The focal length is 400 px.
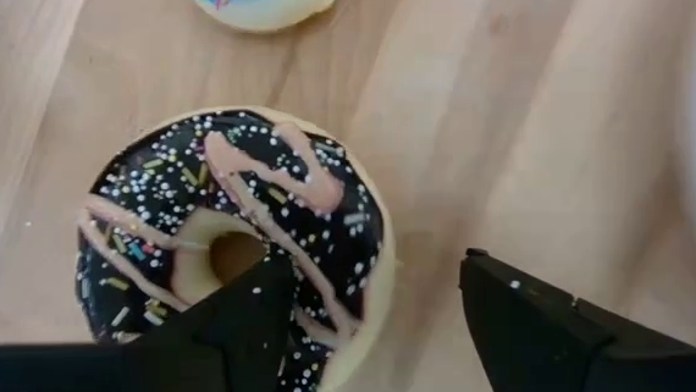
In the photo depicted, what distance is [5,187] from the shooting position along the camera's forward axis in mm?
123

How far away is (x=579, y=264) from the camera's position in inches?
4.44

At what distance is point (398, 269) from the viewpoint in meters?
0.116

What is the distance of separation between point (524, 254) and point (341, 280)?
0.189 ft

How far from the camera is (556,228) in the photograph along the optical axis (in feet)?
0.371

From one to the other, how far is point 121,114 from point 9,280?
0.065 meters

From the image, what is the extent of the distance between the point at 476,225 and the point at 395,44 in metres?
0.058

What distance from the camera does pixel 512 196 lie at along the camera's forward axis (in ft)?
0.374

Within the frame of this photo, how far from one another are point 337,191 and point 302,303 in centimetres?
2.7

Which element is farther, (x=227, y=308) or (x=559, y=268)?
(x=559, y=268)

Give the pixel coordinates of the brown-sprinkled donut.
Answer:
(232, 238)

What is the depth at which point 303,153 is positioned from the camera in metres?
0.089

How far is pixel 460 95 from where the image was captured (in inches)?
4.52

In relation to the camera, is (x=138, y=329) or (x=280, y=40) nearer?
(x=138, y=329)

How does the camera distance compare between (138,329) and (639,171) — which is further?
(639,171)

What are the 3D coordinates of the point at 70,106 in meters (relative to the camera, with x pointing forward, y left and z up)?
(0.122, 0.088, 0.028)

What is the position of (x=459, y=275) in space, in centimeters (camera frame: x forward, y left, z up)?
(11.5, -3.2, -2.3)

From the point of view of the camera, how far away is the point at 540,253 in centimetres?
11.3
